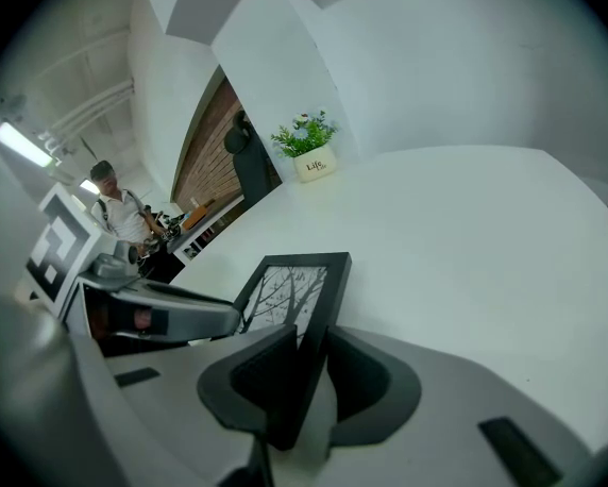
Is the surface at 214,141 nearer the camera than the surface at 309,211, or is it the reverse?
The surface at 309,211 is nearer.

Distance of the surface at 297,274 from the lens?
About 15.5 centimeters.

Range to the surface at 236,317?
14.2 centimeters.

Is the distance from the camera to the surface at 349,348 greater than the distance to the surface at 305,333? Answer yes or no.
no

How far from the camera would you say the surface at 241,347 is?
I'd estimate 7.1 centimeters.

